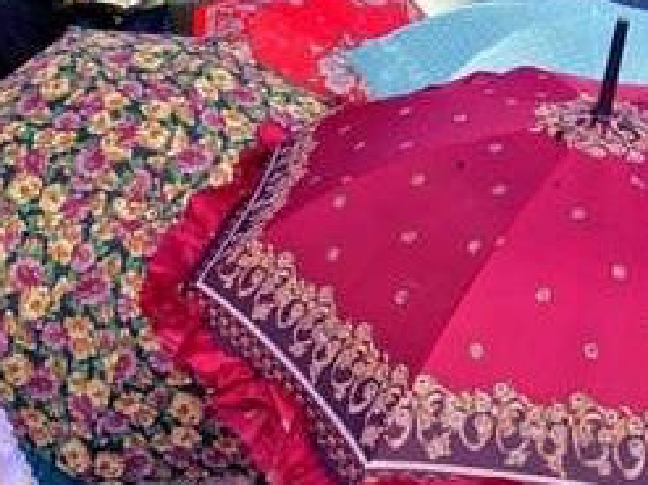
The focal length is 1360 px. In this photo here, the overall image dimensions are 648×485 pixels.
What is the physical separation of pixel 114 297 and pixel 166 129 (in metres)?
0.38

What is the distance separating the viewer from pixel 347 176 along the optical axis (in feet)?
7.34

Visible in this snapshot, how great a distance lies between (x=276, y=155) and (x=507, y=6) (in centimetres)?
133

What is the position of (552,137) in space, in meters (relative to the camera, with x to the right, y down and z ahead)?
(0.36, -0.16, 2.11)

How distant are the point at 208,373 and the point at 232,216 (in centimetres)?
37

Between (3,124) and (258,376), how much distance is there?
1.21 meters

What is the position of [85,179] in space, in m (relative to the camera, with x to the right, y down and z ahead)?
(-0.49, -0.13, 2.93)

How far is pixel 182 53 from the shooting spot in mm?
3190

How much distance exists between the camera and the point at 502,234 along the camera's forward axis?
1.98 meters

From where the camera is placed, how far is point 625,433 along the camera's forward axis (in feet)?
6.08

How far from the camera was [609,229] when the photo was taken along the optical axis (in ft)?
6.47

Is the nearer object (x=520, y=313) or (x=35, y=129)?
(x=520, y=313)

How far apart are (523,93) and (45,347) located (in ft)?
3.94

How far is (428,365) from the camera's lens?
191 centimetres

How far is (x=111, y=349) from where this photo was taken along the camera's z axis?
2911 millimetres

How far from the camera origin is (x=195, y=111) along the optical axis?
9.84 ft

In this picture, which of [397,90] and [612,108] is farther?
[397,90]

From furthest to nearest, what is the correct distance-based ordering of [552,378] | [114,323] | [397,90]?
[397,90] → [114,323] → [552,378]

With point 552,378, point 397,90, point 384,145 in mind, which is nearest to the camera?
point 552,378

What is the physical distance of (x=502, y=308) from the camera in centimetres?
192

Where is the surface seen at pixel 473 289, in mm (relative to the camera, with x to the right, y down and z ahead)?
(216, 68, 1946)

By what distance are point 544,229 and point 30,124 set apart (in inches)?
57.3

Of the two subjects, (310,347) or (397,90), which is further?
(397,90)
